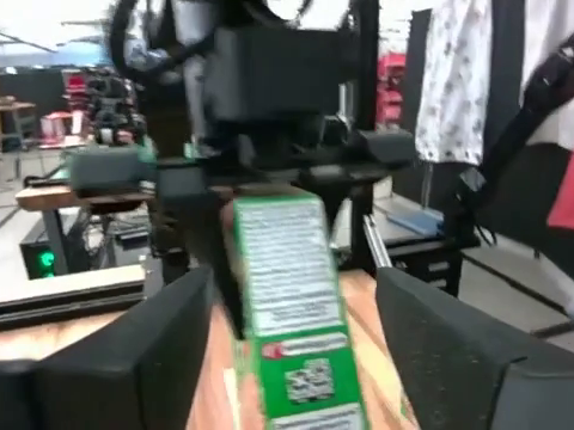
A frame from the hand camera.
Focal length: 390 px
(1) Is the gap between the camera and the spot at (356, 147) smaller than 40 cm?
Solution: Yes.
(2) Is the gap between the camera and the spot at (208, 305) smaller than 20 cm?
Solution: Yes.
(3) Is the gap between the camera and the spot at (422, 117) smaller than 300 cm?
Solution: No.
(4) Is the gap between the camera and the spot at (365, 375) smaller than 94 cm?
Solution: Yes.
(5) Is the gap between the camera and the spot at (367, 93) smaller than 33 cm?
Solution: No.
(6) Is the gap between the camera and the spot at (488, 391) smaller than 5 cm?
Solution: No.
